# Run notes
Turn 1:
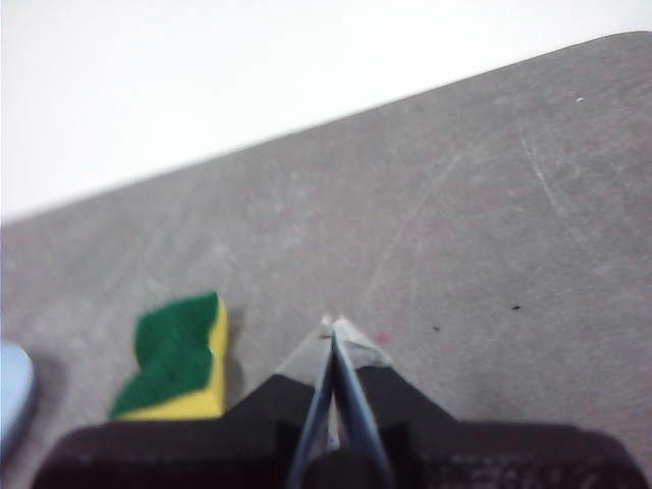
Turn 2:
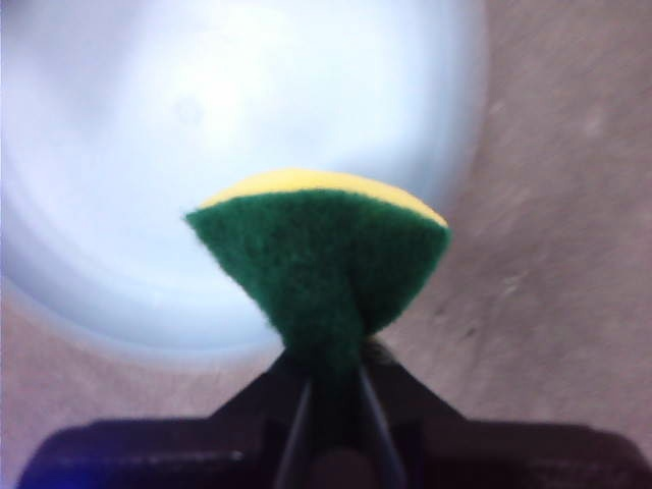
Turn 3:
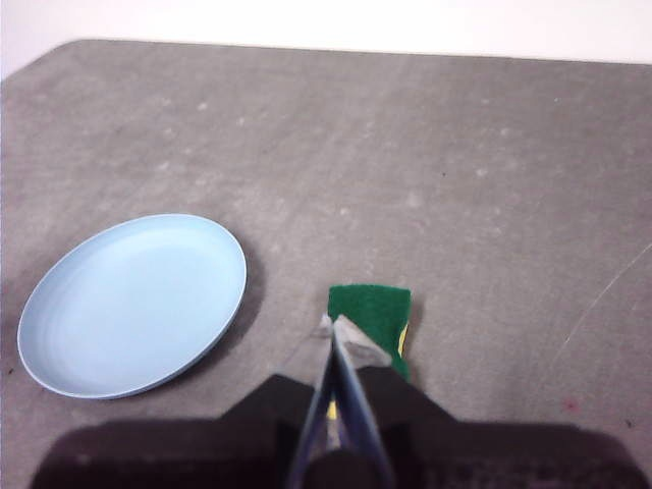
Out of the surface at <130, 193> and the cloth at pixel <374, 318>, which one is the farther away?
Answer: The surface at <130, 193> is the farther one.
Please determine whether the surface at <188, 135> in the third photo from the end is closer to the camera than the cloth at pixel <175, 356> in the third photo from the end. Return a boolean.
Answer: False
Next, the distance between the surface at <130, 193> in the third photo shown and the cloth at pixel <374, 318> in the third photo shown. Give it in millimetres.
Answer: It comes to 359mm.
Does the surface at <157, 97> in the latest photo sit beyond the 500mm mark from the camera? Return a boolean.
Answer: True
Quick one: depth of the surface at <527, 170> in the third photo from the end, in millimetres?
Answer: It's 440mm away.
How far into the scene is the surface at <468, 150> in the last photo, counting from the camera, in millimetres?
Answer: About 542mm from the camera.
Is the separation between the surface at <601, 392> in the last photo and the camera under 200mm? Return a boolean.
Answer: False
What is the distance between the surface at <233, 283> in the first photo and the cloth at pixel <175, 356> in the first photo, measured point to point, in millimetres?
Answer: Just about 122mm.
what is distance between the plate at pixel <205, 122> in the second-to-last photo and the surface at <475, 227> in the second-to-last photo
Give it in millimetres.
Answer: ~199mm
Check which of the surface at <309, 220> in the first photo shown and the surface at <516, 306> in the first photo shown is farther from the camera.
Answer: The surface at <309, 220> in the first photo shown lies farther out.
